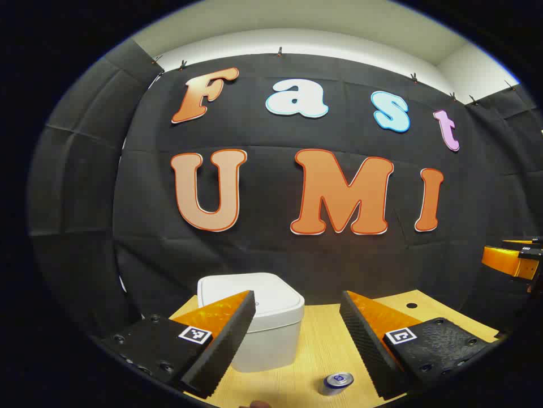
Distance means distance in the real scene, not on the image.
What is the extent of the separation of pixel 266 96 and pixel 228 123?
20.4cm

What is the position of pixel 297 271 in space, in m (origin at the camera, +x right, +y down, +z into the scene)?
(0.099, 0.304, 0.675)

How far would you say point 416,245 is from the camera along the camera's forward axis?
0.609 metres

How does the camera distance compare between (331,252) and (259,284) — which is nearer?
(259,284)

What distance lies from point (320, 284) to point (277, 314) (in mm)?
463

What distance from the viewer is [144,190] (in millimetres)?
644

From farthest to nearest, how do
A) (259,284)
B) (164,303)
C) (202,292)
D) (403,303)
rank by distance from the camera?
(164,303), (403,303), (259,284), (202,292)

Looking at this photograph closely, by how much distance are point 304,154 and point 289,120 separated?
0.546 feet

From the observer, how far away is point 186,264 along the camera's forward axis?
71.3cm

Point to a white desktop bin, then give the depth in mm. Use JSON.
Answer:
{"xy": [264, 323], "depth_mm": 283}

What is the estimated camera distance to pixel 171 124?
2.156 feet

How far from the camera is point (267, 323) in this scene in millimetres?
284

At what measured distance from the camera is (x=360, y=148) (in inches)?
23.36

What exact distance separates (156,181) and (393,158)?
3.213ft

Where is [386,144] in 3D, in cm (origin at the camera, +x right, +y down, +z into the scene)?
(44.6, -27.8, 58.5)

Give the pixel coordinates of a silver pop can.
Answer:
(337, 383)

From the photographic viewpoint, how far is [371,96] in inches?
23.46

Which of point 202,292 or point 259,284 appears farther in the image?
point 259,284

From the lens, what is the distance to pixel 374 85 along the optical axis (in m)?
0.597
